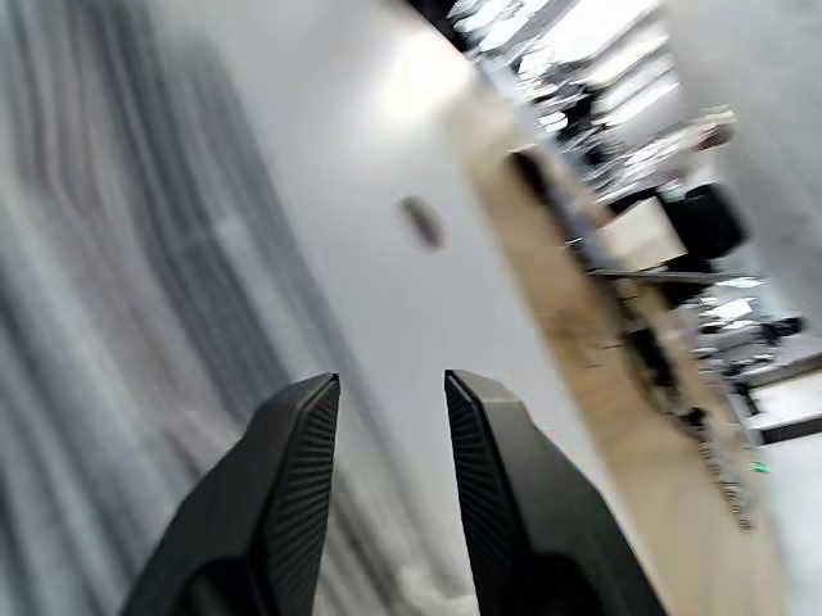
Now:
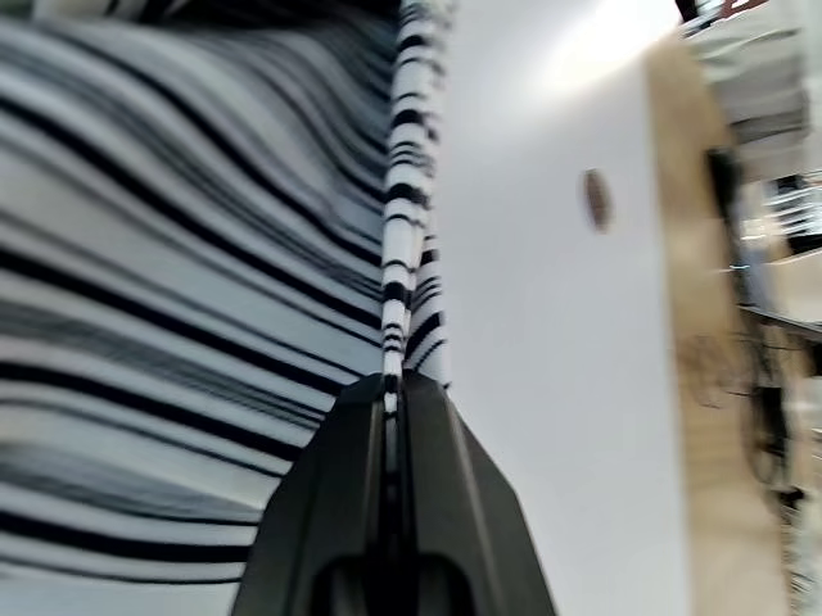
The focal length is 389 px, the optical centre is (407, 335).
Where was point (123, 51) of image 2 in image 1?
out of view
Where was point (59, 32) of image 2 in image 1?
out of view
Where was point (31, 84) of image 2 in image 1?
out of view
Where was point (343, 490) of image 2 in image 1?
on the gripper
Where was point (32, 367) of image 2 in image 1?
out of view
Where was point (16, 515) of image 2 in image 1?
out of view
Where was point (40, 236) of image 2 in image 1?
out of view
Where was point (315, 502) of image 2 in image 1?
on the gripper
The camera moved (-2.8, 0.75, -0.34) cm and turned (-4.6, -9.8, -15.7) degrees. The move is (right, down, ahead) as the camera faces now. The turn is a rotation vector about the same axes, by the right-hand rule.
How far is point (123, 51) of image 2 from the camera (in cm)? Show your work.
Match in image 1: out of view, so can't triangulate
Depth: about 10.0 cm
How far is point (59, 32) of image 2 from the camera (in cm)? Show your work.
Match in image 1: out of view, so can't triangulate
Depth: about 9.5 cm
